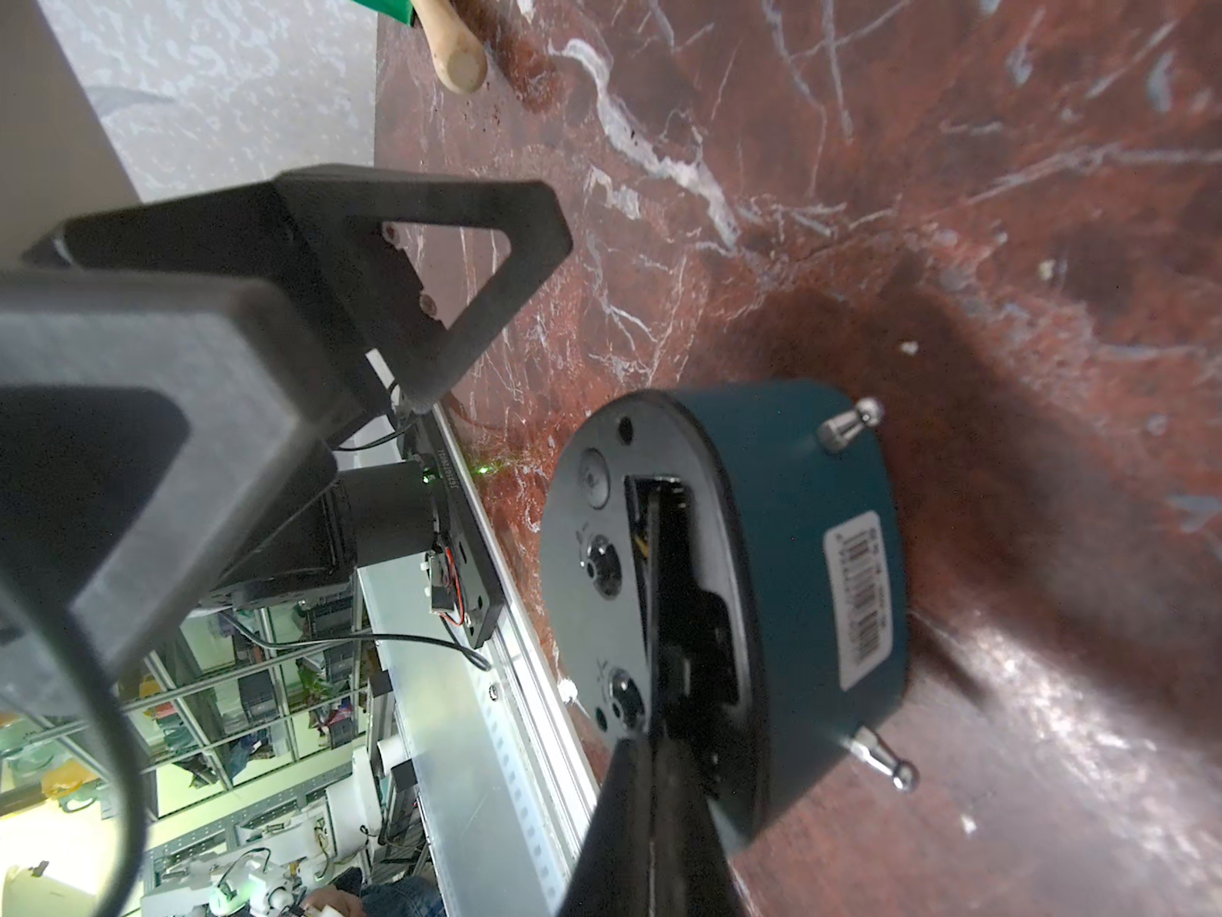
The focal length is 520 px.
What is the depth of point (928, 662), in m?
0.116
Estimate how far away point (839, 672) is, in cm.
9.4
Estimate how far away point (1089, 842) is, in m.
0.096
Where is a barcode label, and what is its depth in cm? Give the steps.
Pixel: (851, 543)
Edges: (851, 519), (869, 672)
Size in pixels = √((869 - 851)² + (672 - 519)²) = 154 px
Real size ≈ 2.8 cm
Depth = focal length · real size / size in pixels = 520 · 2.8 / 154 = 9.5 cm
